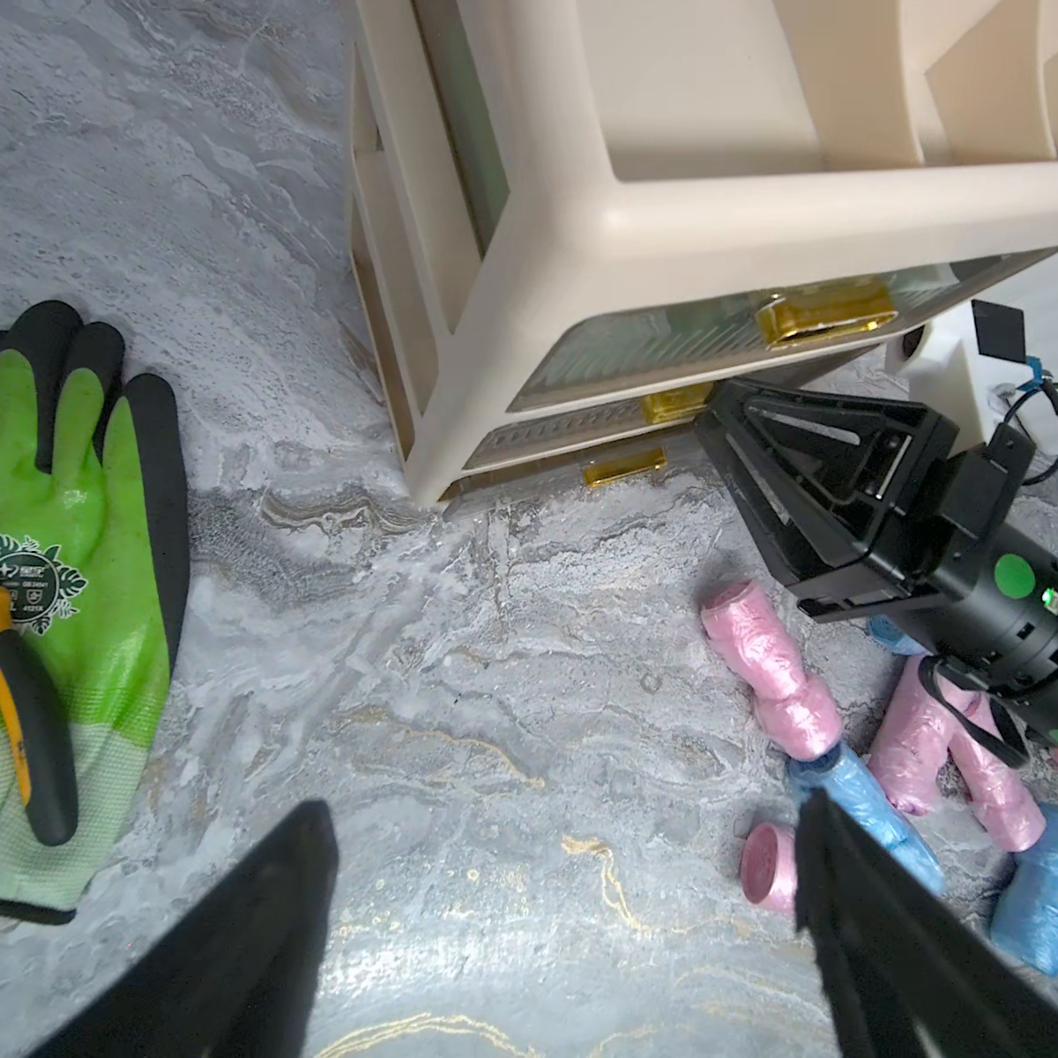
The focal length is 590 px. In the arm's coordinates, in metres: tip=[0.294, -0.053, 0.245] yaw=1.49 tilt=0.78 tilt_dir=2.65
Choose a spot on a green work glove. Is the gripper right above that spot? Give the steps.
Green work glove: pixel (63, 443)
Where the gripper would land: (408, 706)
Offset right in the picture ≈ -0.157 m
Offset up in the picture ≈ 0.111 m
Picture right, in the arm's axes = (cos(yaw), sin(yaw)) = (cos(1.49), sin(1.49)) = (0.081, 0.997)
Picture up, in the arm's axes = (-sin(yaw), cos(yaw)) = (-0.997, 0.081)
Move = offset right × picture right + offset up × picture up = -0.157 × (0.081, 0.997) + 0.111 × (-0.997, 0.081) = (-0.123, -0.148) m
Goal = tip + move = (0.294, -0.053) + (-0.123, -0.148) = (0.171, -0.201) m
Distance to move = √((-0.123)² + (-0.148)²) = 0.192 m
Lined up (within 0.02 m)? 0.192 ≥ 0.02, so no
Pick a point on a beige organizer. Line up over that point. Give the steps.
Beige organizer: pixel (668, 192)
Where the gripper would land: (408, 706)
Offset right in the picture ≈ 0.012 m
Offset up in the picture ≈ 0.101 m
Picture right, in the arm's axes = (cos(yaw), sin(yaw)) = (cos(1.49), sin(1.49)) = (0.081, 0.997)
Picture up, in the arm's axes = (-sin(yaw), cos(yaw)) = (-0.997, 0.081)
Move = offset right × picture right + offset up × picture up = 0.012 × (0.081, 0.997) + 0.101 × (-0.997, 0.081) = (-0.100, 0.020) m
Goal = tip + move = (0.294, -0.053) + (-0.100, 0.020) = (0.194, -0.033) m
Distance to move = √((-0.100)² + 0.020²) = 0.102 m
Already lined up (within 0.02 m)? 0.102 ≥ 0.02, so no
